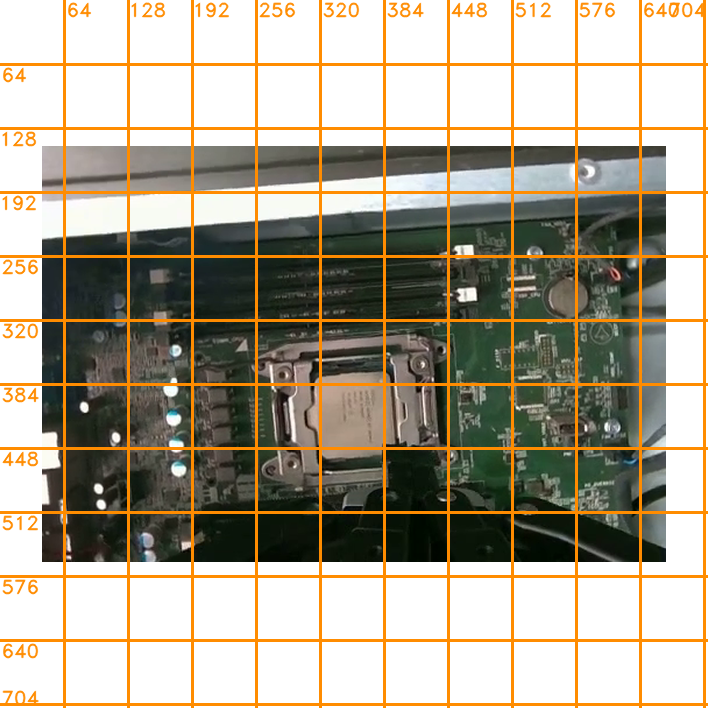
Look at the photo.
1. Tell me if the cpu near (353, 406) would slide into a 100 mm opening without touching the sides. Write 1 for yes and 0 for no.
1
